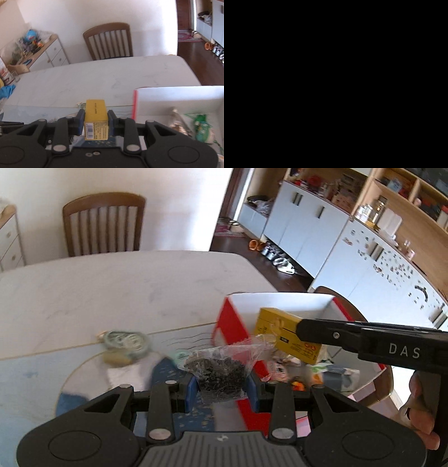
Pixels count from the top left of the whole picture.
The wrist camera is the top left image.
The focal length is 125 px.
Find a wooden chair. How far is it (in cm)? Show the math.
Pixel: (109, 40)
Opposite edges: (85, 43), (131, 38)
Apparent size = √((131 − 85)² + (43 − 38)²) = 46 px
Real size ≈ 43.7 cm
Depth = focal length × real size ÷ apparent size = 125 × 43.7 ÷ 46 = 118.8 cm
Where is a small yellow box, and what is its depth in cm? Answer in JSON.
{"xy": [96, 119], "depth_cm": 12.7}
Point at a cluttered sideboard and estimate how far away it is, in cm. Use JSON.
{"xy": [32, 52], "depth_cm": 105.9}
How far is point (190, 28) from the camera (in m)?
2.101
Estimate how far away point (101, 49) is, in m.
1.237
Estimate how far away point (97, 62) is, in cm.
63.2
